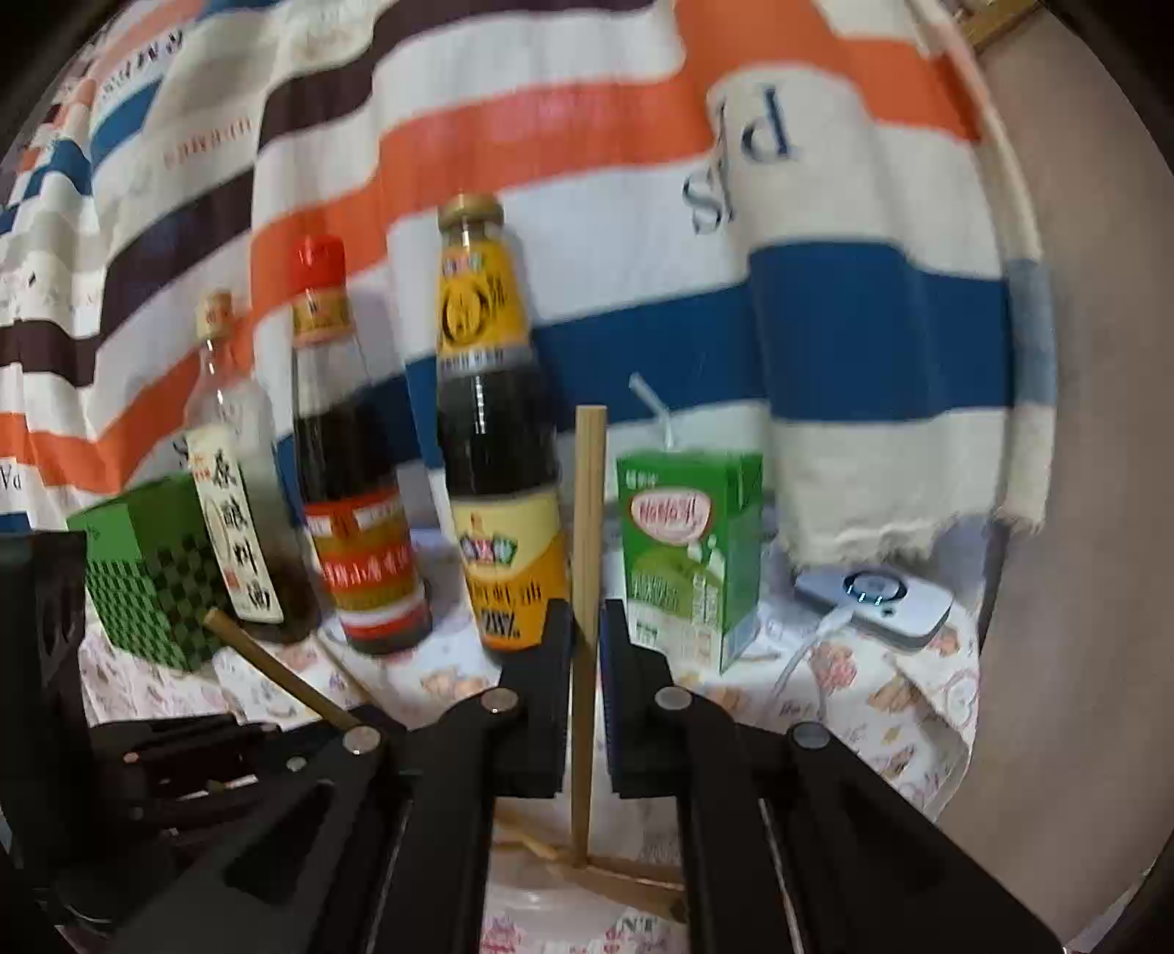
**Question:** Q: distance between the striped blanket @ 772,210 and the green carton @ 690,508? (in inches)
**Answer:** 5.2 inches.

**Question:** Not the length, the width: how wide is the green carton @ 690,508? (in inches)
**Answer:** 2.8 inches.

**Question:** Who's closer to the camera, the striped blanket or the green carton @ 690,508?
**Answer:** The striped blanket.

